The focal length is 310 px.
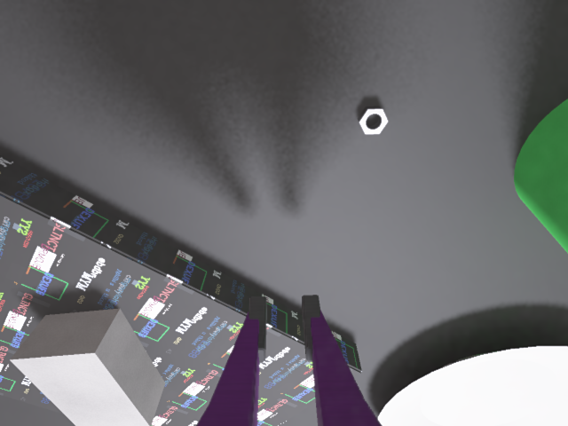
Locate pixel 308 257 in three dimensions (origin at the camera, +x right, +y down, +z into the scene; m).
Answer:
(0.013, 0.024, 0.167)

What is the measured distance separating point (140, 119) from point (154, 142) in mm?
10

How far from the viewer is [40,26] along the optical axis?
111mm

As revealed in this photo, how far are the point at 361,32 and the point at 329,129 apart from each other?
3.6cm

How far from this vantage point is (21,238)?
0.137 m

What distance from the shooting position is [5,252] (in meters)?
0.141

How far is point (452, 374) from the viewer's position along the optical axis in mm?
217

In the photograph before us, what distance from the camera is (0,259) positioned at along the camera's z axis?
14.4cm

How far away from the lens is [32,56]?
0.382 feet

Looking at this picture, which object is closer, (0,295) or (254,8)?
(254,8)

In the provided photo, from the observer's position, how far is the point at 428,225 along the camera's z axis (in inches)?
6.12

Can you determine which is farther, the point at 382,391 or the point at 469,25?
the point at 382,391

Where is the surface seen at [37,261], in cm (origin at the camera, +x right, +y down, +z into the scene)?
(-11.3, 2.2, 14.4)

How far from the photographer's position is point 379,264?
0.169m

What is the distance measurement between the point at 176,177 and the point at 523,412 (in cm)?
30.8

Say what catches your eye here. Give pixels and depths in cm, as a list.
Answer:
- nut (377,125): 12.6 cm
- book (151,292): 15.4 cm
- block (92,368): 14.6 cm
- plate (488,391): 22.8 cm

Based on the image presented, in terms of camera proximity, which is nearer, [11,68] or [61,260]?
[11,68]

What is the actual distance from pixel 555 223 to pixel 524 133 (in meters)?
0.040
